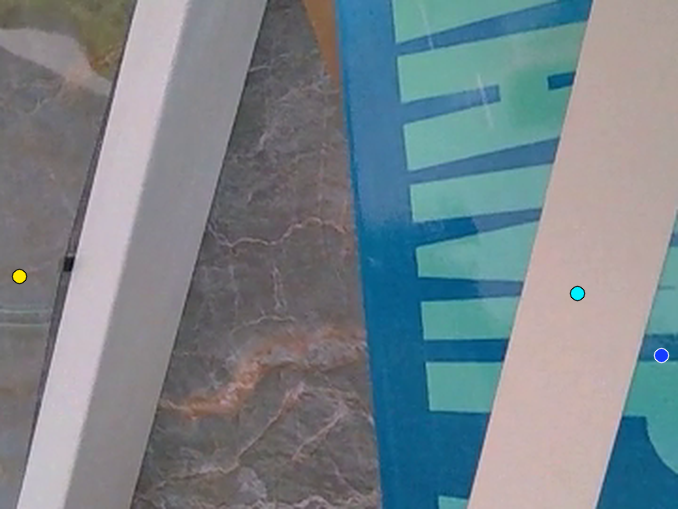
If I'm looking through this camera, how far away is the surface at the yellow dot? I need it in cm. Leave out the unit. 25.9
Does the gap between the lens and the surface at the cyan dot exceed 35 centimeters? No.
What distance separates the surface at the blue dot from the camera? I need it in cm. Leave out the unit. 13.3
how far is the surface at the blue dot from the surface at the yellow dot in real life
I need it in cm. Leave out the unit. 21.0
